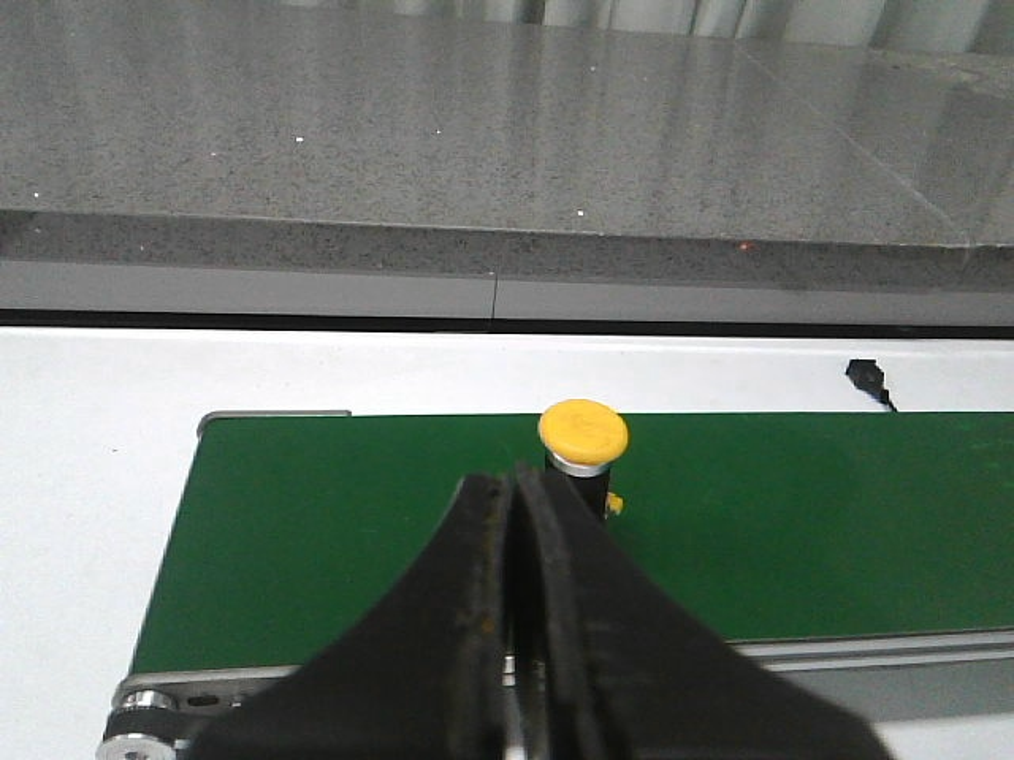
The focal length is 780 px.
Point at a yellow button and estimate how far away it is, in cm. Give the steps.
Location: (582, 431)
Endpoints: (539, 432), (626, 432)
Size in the image = 626 - 539 = 87 px
Physical size ≈ 3.4 cm
Distance from the camera = focal length · physical size / size in the image = 780 · 3.4 / 87 = 30.5 cm
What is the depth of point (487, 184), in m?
0.637
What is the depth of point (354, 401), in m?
0.549
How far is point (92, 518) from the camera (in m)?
0.444
